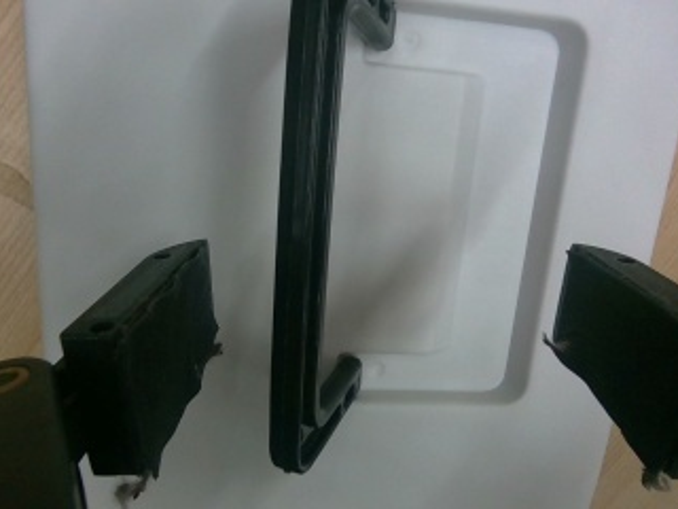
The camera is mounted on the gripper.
Q1. Depth reading at the black handle at (308, 244), in mm? Answer in a sentence.
A1. The black handle at (308, 244) appears at a camera distance of 78mm.

Q2. Calculate the distance from the point at (560, 138) to the black handle at (308, 244). Use mm. Answer in a sentence.
A2. The black handle at (308, 244) lies at a distance from the point at (560, 138) of about 91mm.

Q3. How much distance separates the camera from the point at (181, 465), in mm? Answer in a sentence.
A3. The z-distance from the camera to the point at (181, 465) is 140mm.

Q4. how much further back is the point at (560, 138) compared to the point at (157, 41)
Use mm. Answer in a sentence.
A4. The difference in camera distance, the point at (560, 138) minus the point at (157, 41), is 34mm.

Q5. between the point at (187, 331) and the point at (568, 410) which is further from camera
Answer in a sentence.
A5. Between the point at (187, 331) and the point at (568, 410), the greater distance from the camera belongs to the point at (568, 410).

Q6. From where this photo was taken, how far away is the point at (348, 247), in mm? Answer in a sentence.
A6. The distance from the camera to the point at (348, 247) is 132mm.

Q7. What distance separates the point at (488, 363) from the camera, in mm? Tell me briefly.
A7. Measured from the camera, the point at (488, 363) is 144mm away.

